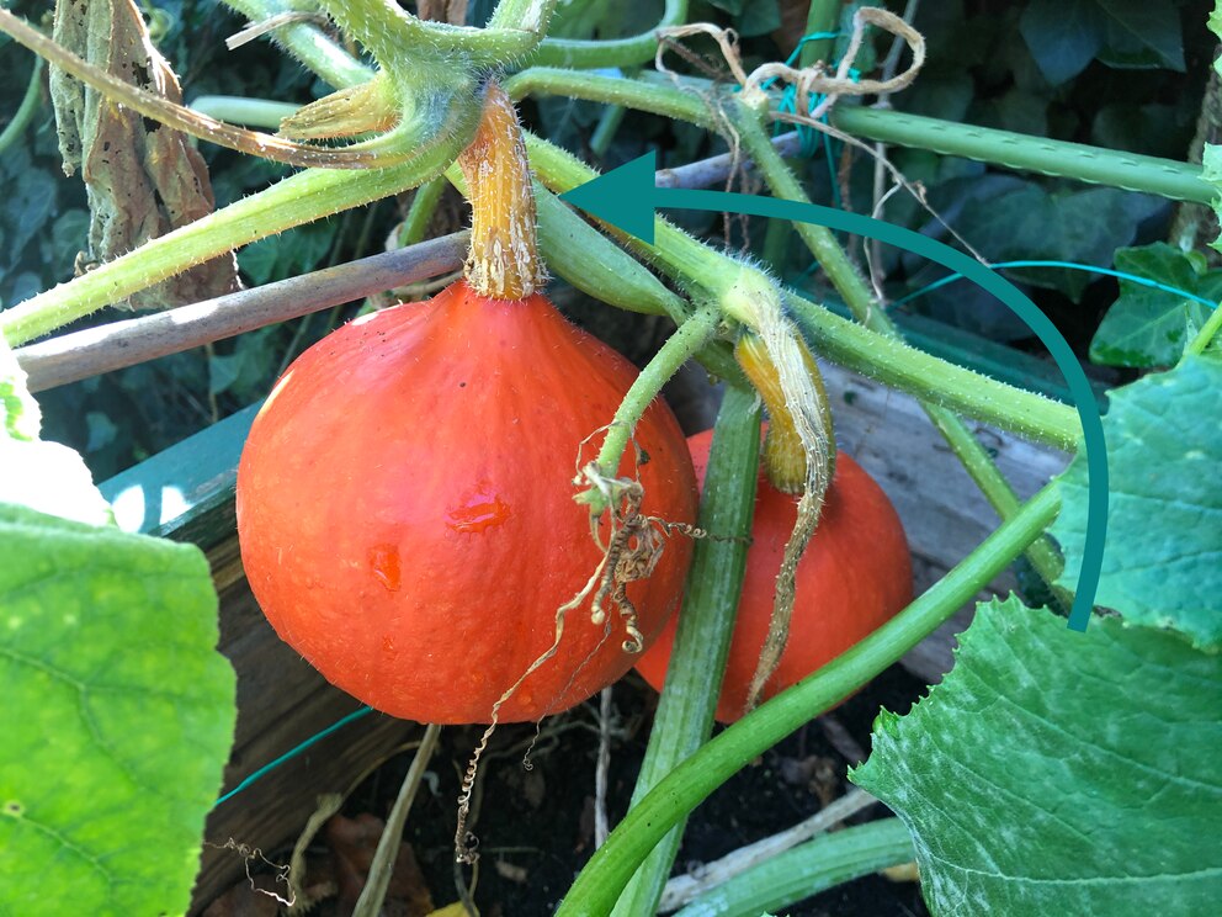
[request] Can you tell how far the thick stem at <841, 330> is from the camera, in cm?
[reply] 63.5
[request] Can you tell how far the ripe pumpkin at <449, 507> is from the camera, in cm?
[reply] 58.3
[request] Can you tell how far the fuzzy stalk at <888, 328> is from the camera, in cm?
[reply] 74.6
[request] Quick one: is the ripe pumpkin at <449, 507> under 30 cm wide? Return a boolean.
[reply] True
